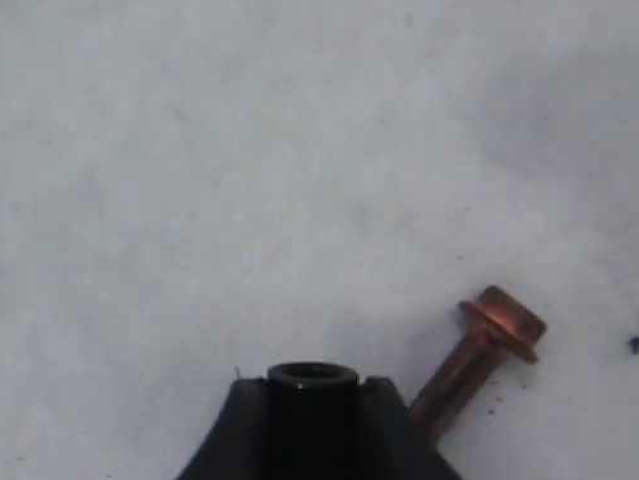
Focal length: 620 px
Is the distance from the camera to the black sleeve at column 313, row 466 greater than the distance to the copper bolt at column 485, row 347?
nope

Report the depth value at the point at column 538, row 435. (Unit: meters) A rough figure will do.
Close to 0.16 m.

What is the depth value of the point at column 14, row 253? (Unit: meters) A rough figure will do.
0.16 m, roughly.

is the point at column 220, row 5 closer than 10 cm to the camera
nope

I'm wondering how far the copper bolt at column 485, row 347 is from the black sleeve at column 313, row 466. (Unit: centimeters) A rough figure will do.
They're about 6 cm apart.

